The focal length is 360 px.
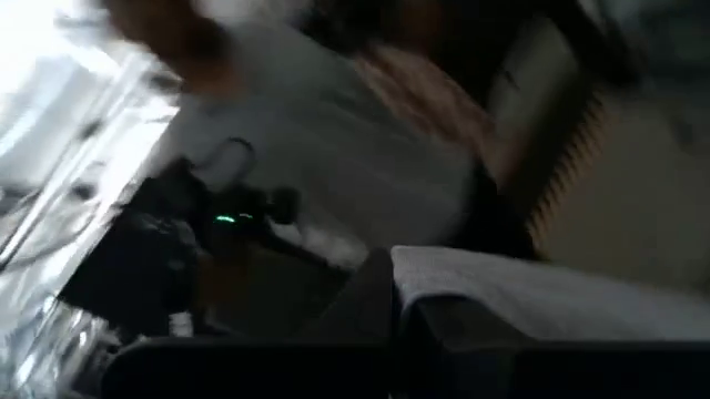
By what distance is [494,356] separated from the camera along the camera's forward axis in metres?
0.042

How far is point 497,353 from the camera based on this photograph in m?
0.041

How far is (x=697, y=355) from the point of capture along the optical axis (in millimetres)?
34

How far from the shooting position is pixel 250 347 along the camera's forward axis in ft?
0.113

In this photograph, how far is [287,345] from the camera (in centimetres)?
3.4

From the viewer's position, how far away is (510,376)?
0.038 m

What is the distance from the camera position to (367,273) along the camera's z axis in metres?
0.086

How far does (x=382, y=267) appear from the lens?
89mm

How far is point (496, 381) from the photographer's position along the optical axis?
42 mm
